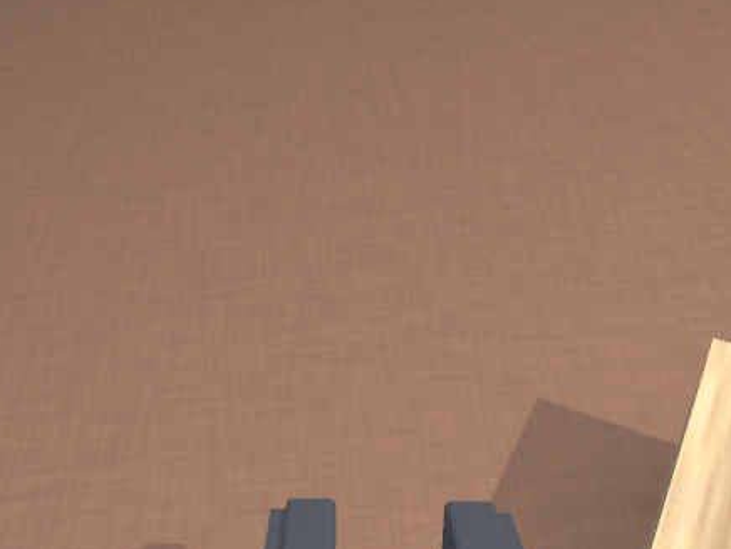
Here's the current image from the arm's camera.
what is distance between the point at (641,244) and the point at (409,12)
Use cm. about 19.3 cm
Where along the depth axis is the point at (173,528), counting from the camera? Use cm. about 19.9 cm
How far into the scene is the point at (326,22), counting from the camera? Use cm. about 40.1 cm
